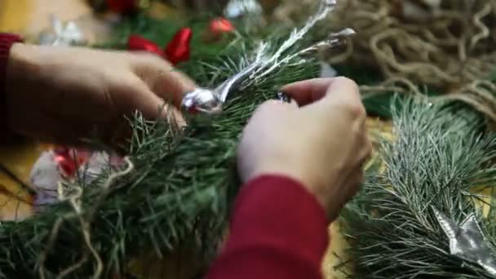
Operator: Please give distance of the red ribbon near [171, 49] from the silver ornament near [62, 34]. In centimeters, please.
Robot: 14.7 cm
Operator: the depth at the red ribbon near [171, 49] in centimeters?
Robot: 107.4 cm
Operator: Which spans more at its longest, the red ribbon near [171, 49] or the silver bead?
Robot: the red ribbon
Operator: Along whichever side is longest, how long is the silver ornament near [62, 34] in centimeters?
Robot: 5.0 cm
Operator: For this photo, is the silver ornament near [62, 34] or the silver bead closer to the camera?
Robot: the silver bead
